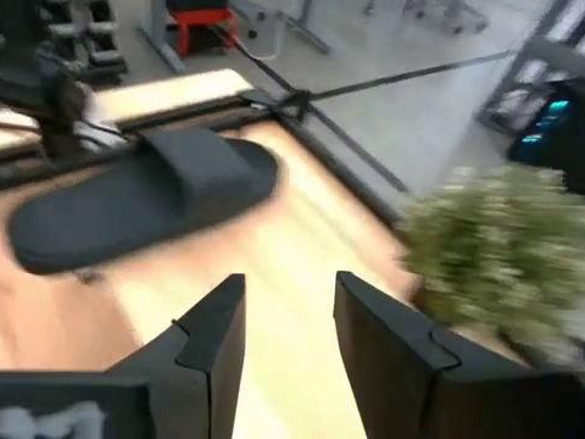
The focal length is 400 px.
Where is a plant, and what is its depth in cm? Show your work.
Position in the image: (510, 255)
Endpoints: (497, 171), (520, 341)
Size in pixels = √((520 - 497)² + (341 - 171)²) = 172 px
Real size ≈ 15.5 cm
Depth = focal length · real size / size in pixels = 400 · 15.5 / 172 = 36.0 cm
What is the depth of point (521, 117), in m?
2.482
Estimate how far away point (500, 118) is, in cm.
255.7
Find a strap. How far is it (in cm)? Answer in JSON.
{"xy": [212, 170], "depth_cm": 31.8}
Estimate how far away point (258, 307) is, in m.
0.302
